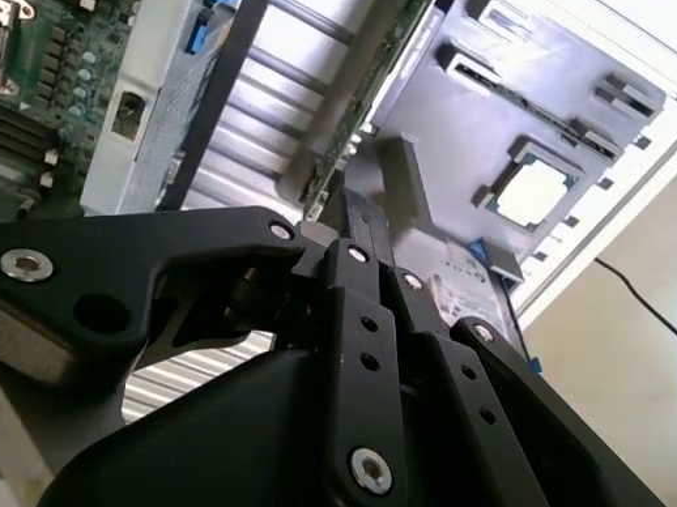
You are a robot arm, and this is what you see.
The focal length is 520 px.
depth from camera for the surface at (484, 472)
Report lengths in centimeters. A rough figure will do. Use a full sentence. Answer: The z-distance from the camera to the surface at (484, 472) is 7 centimeters.
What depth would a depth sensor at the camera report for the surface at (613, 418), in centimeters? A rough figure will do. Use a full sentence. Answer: As far as I can tell, the surface at (613, 418) is 191 centimeters from the camera.
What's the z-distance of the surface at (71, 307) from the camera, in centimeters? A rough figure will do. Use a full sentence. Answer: The distance between the lens and the surface at (71, 307) is 7 centimeters.
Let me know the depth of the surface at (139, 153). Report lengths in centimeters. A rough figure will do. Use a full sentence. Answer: From the viewpoint of this photo, the surface at (139, 153) is 22 centimeters away.
